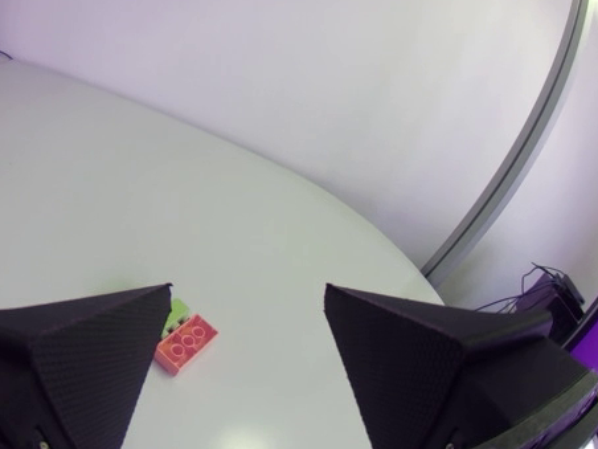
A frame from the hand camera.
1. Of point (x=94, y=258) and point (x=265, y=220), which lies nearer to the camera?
Point (x=94, y=258) is nearer the lens.
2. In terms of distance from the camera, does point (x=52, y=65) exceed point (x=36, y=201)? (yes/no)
yes
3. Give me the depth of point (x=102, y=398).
The depth is 0.060 m.
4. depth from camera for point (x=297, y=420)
Around 0.266 m.
